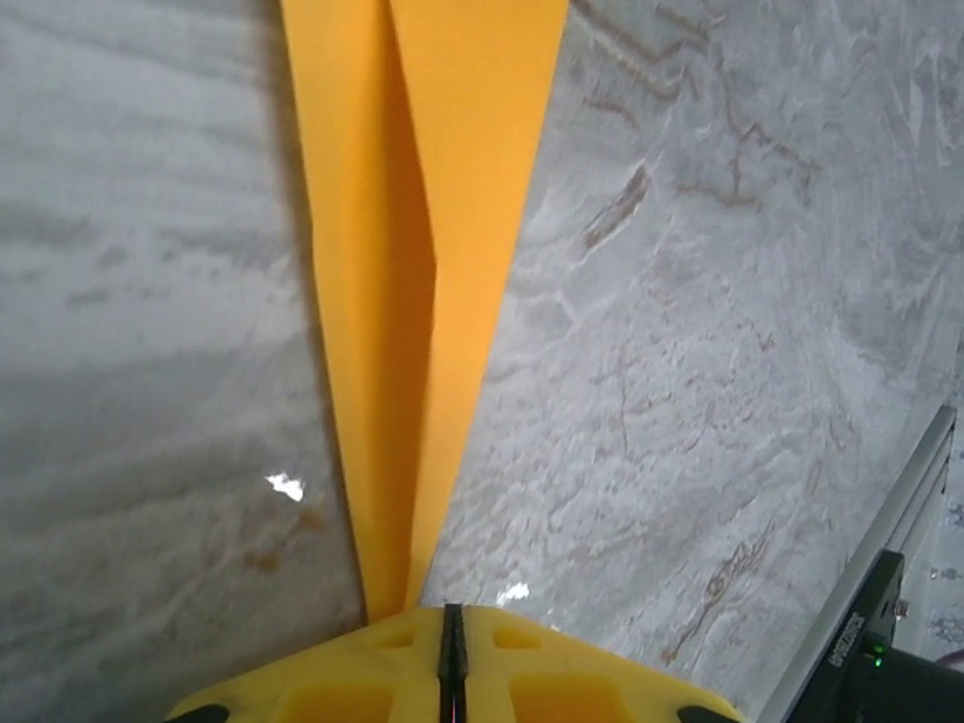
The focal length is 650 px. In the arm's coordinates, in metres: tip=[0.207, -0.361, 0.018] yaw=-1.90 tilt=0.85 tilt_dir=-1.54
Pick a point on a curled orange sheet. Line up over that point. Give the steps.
Curled orange sheet: at (422, 95)
Where the gripper would land: (425, 628)
Offset right in the image ≈ -0.006 m
Offset up in the image ≈ 0.072 m
Image right, in the arm's axes = (cos(yaw), sin(yaw)) = (cos(-1.90), sin(-1.90)) = (-0.323, -0.946)
Image up, in the arm's axes = (-sin(yaw), cos(yaw)) = (0.946, -0.323)
Move = offset right · image right + offset up · image up = -0.006 · (-0.323, -0.946) + 0.072 · (0.946, -0.323) = (0.070, -0.018) m
New position = tip + move = (0.207, -0.361) + (0.070, -0.018) = (0.277, -0.379) m
Length of the move = √(0.070² + (-0.018)²) = 0.072 m
Lined up to begin with (within 0.02 m)? 0.072 ≥ 0.02, so no
